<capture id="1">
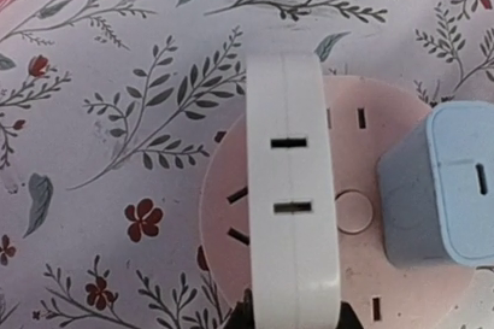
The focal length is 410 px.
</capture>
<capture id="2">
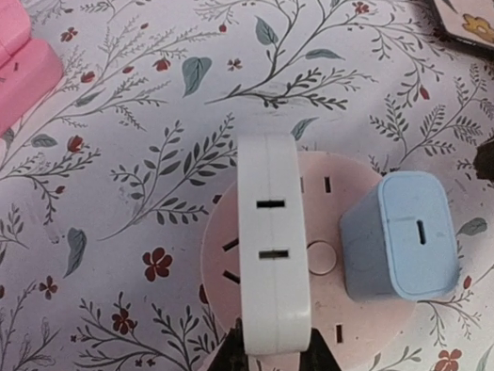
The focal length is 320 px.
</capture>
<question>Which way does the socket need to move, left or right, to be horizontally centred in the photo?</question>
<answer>Left.</answer>
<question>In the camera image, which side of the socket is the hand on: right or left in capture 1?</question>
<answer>Left.</answer>
